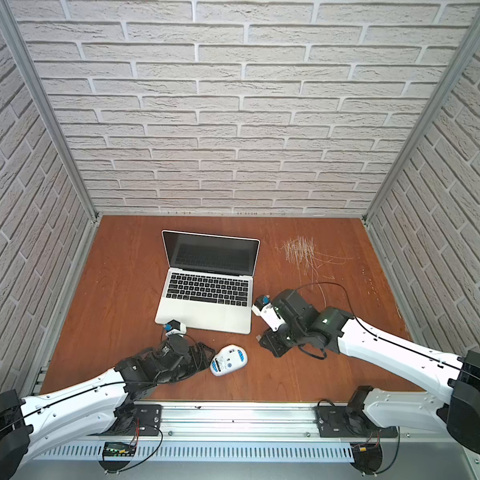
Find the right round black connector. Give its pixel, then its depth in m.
(368, 457), 0.712 m
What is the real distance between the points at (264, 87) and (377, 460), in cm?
104.5
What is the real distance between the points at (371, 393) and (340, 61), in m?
0.86
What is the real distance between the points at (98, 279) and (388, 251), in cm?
110.8
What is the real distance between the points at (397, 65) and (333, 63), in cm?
18.1
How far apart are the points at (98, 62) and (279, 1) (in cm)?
50.7
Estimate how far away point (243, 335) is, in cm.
90.3
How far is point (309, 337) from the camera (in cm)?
59.1
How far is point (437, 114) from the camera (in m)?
0.89
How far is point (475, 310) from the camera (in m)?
0.75
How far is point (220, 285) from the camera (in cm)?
100.7
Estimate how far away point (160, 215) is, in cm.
126.1
